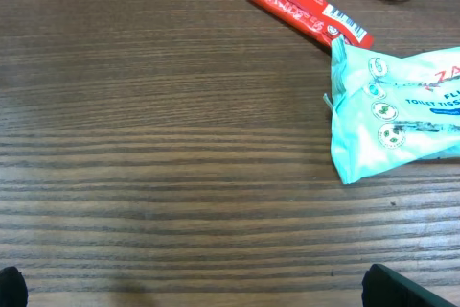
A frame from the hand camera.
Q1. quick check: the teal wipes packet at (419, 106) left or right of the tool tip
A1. right

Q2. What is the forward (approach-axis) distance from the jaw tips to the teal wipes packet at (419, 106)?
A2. 102 millimeters

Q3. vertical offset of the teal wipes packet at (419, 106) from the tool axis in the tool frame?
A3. up by 30 millimeters

